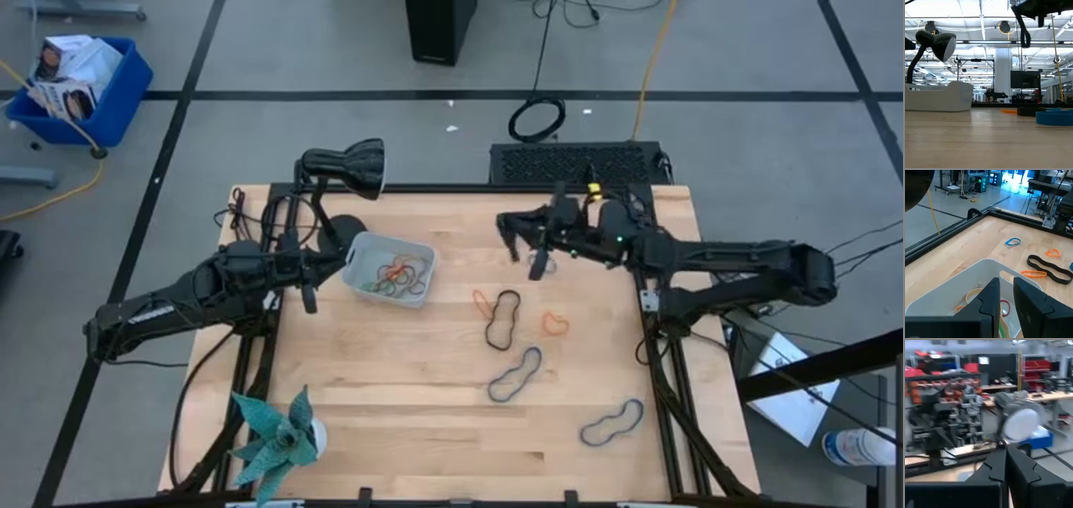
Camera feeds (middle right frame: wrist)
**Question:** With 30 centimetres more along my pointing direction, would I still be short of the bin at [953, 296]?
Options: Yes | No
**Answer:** No

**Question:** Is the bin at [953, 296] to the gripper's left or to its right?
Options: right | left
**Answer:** left

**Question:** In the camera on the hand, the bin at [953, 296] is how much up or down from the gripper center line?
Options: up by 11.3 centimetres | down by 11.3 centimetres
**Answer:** down by 11.3 centimetres

